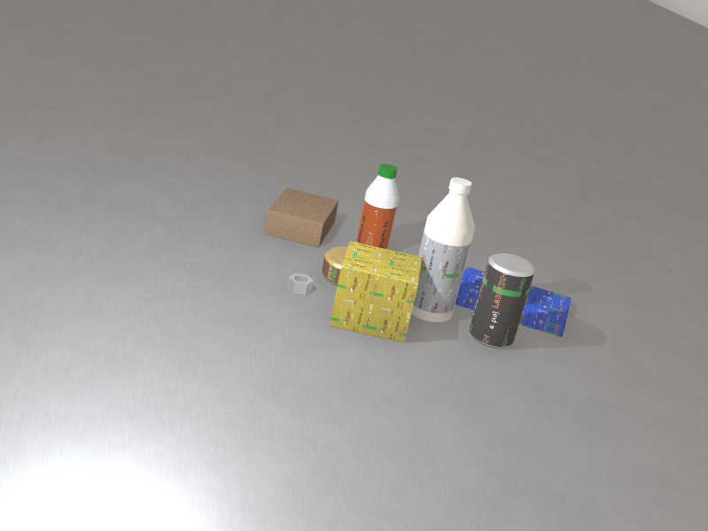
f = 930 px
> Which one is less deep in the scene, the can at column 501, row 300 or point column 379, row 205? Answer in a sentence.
The can at column 501, row 300 is closest.
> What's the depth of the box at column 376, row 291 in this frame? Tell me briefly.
126 cm from the camera.
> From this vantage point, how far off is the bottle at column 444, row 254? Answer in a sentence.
The depth is 131 cm.
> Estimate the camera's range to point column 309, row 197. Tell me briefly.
Approximately 158 cm.
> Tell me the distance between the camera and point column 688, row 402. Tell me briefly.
Close to 128 cm.
